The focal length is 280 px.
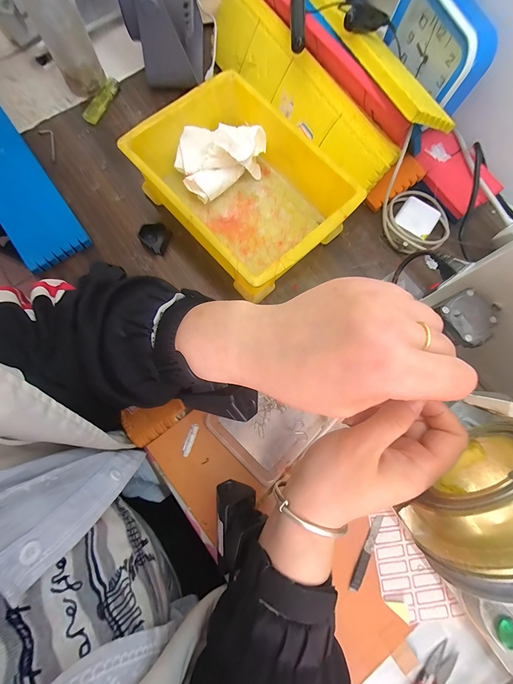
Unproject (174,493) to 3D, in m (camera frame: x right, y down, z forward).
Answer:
(-0.092, 0.170, 0.313)

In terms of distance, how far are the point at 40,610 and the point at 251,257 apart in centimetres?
37.1

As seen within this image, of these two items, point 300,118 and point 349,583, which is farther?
point 300,118

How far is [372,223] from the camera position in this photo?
1.303 ft

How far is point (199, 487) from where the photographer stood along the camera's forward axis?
31.5 centimetres

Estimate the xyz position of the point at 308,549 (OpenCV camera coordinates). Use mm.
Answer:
(35, 141, 189)

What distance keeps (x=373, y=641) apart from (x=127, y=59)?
31.99 inches

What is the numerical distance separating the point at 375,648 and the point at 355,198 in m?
0.480

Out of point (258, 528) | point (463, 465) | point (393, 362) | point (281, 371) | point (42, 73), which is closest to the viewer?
point (393, 362)

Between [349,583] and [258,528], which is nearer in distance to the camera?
[258,528]

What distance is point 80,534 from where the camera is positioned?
20.6 cm

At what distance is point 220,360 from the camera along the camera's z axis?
0.581ft

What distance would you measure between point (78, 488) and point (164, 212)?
13.31 inches

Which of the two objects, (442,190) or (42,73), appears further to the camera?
(42,73)

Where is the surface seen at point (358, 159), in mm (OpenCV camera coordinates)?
(128, -227, 348)

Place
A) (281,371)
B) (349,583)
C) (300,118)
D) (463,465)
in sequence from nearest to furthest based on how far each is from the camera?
(281,371) → (463,465) → (349,583) → (300,118)

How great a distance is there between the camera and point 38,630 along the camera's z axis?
6.88 inches

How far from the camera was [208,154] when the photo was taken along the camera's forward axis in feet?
1.214

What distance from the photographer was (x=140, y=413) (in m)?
0.321

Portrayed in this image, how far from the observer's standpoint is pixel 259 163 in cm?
40.1

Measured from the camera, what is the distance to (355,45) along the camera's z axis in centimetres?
31.4

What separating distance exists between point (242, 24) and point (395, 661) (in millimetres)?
785

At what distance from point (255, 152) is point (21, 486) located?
0.419 meters
